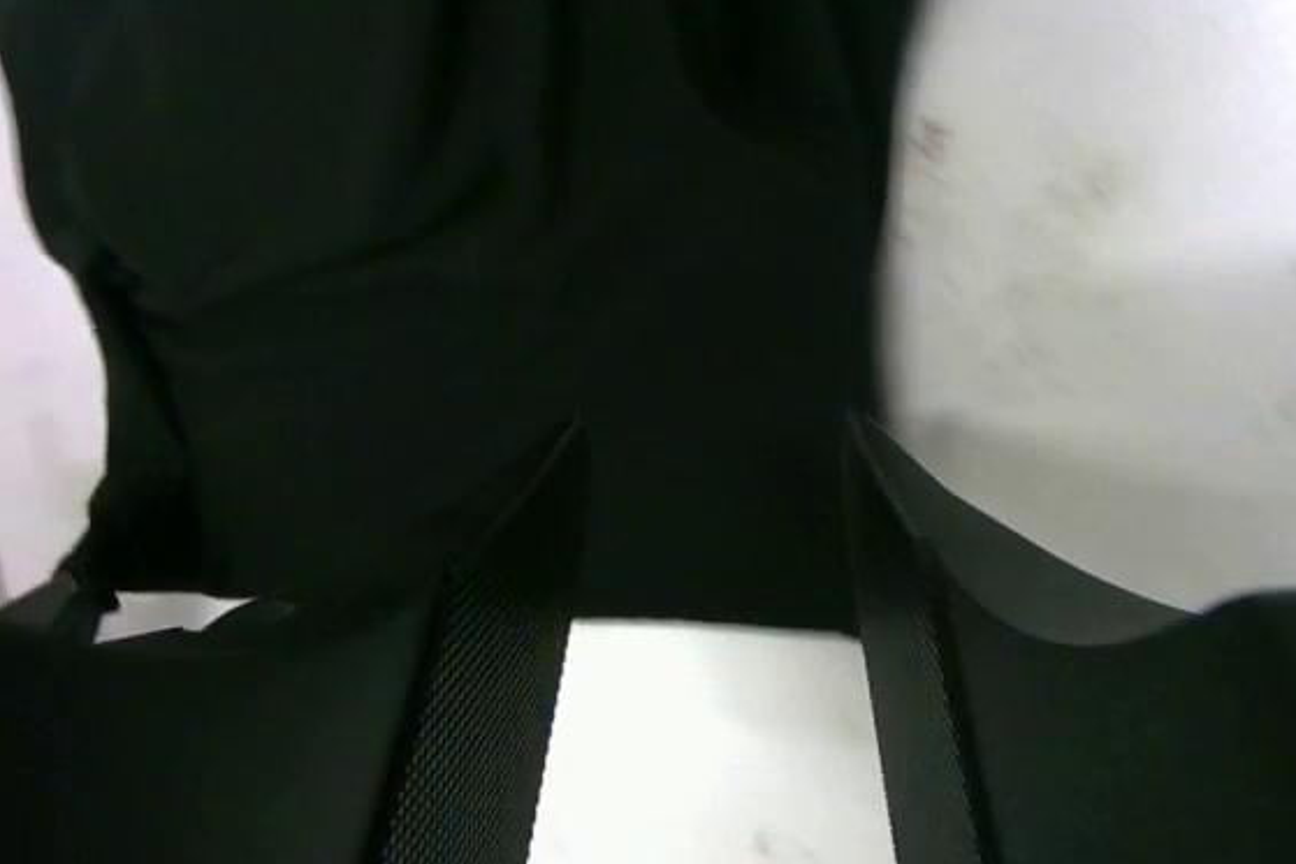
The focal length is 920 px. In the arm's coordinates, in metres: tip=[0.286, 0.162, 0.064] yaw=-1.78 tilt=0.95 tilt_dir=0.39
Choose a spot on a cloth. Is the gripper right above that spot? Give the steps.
Cloth: pixel (462, 105)
Going straight down, the gripper lands at: (859, 388)
Offset right in the image ≈ -0.117 m
Offset up in the image ≈ 0.064 m
Image right, in the arm's axes = (cos(yaw), sin(yaw)) = (cos(-1.78), sin(-1.78)) = (-0.208, -0.978)
Image up, in the arm's axes = (-sin(yaw), cos(yaw)) = (0.978, -0.208)
Move = offset right · image right + offset up · image up = -0.117 · (-0.208, -0.978) + 0.064 · (0.978, -0.208) = (0.087, 0.101) m
New position = tip + move = (0.286, 0.162) + (0.087, 0.101) = (0.373, 0.263) m
Length of the move = √(0.087² + 0.101²) = 0.133 m
Lined up (within 0.02 m)? 0.133 ≥ 0.02, so no
